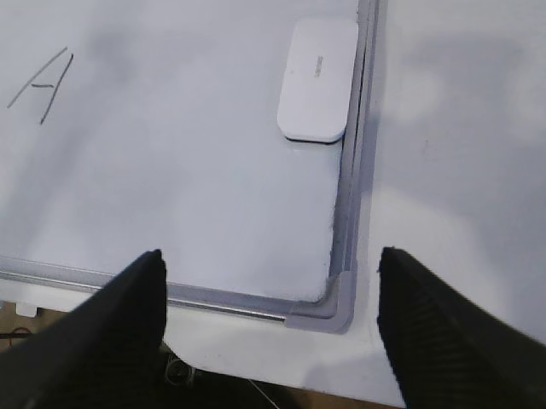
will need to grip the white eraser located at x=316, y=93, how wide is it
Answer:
0.059 m wide.
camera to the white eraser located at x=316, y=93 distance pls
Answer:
Maybe 0.365 m.
